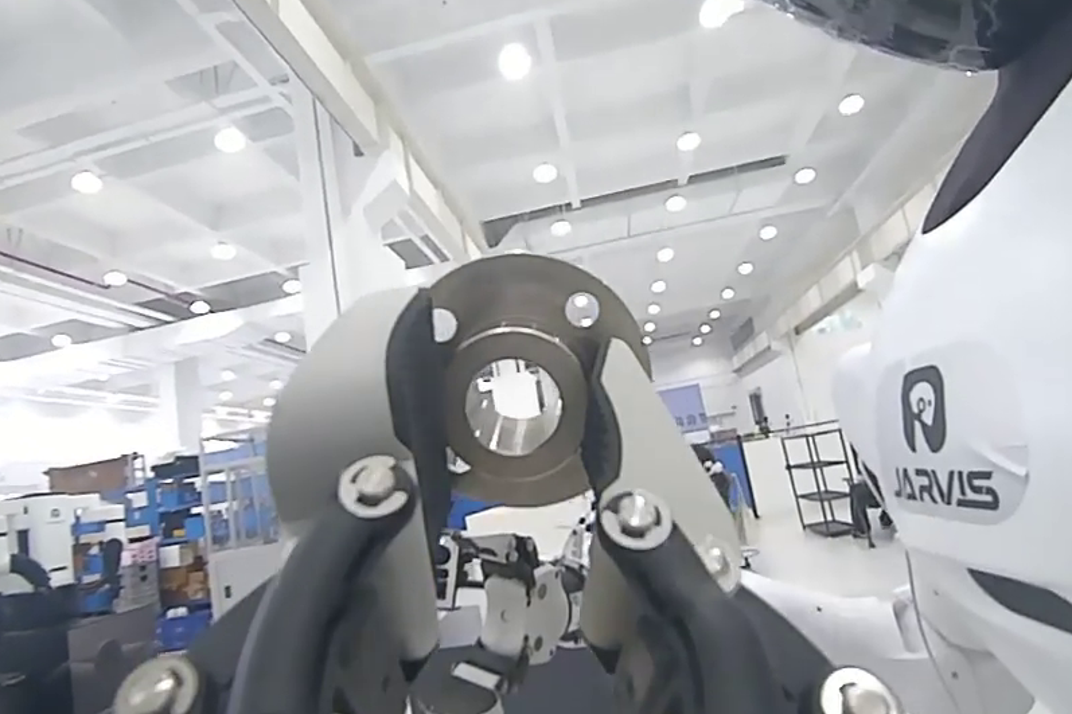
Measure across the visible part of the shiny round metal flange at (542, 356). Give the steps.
True span ≈ 5.1 cm
Edge pixels: (532, 255), (558, 501)
Span in the image = √((558 − 532)² + (501 − 255)²) = 247 px
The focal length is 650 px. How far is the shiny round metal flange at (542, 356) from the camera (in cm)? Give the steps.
Depth = focal length × true span / span in the image = 650 × 5.1 / 247 = 13.4 cm
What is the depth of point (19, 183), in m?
5.003
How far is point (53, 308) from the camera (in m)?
6.627
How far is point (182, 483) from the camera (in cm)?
614.4
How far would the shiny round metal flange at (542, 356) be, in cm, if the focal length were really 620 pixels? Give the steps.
Depth = focal length × true span / span in the image = 620 × 5.1 / 247 = 12.8 cm
